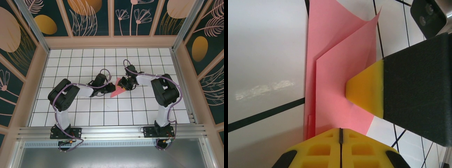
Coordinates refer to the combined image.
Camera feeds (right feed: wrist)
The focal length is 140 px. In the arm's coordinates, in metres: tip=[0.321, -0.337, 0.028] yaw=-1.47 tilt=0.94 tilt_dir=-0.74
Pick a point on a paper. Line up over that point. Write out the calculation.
Paper: at (333, 70)
Where the gripper would land: (325, 131)
Error right in the picture ≈ 0.008 m
Error up in the picture ≈ 0.048 m
Picture right, in the arm's axes = (cos(yaw), sin(yaw)) = (cos(-1.47), sin(-1.47)) = (0.101, -0.995)
Picture up, in the arm's axes = (-sin(yaw), cos(yaw)) = (0.995, 0.101)
Move = error right · picture right + error up · picture up = 0.008 · (0.101, -0.995) + 0.048 · (0.995, 0.101) = (0.049, -0.003) m
New position = tip + move = (0.321, -0.337) + (0.049, -0.003) = (0.370, -0.340) m
Distance to move = √(0.049² + (-0.003)²) = 0.049 m
Lined up to begin with (within 0.02 m)? 0.049 ≥ 0.02, so no
